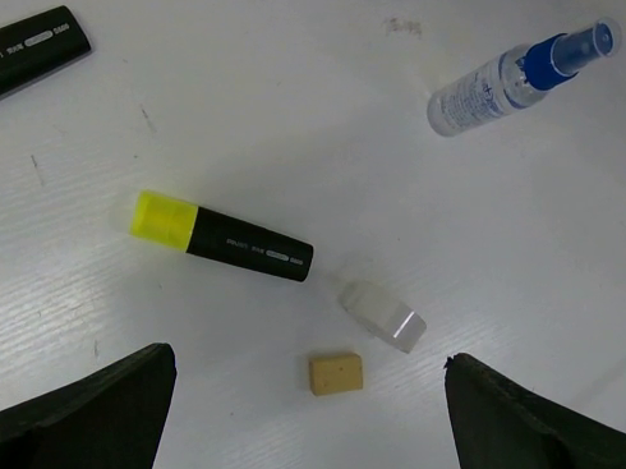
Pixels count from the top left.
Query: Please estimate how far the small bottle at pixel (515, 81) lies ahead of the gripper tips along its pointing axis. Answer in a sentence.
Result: Ignoring sideways offset, the small bottle at pixel (515, 81) is ahead of the fingertips along the approach axis by 17.1 centimeters.
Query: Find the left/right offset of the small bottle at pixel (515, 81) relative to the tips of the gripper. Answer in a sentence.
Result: For the fingers to line up with the small bottle at pixel (515, 81), the hand should shift 10.2 centimeters to the right.
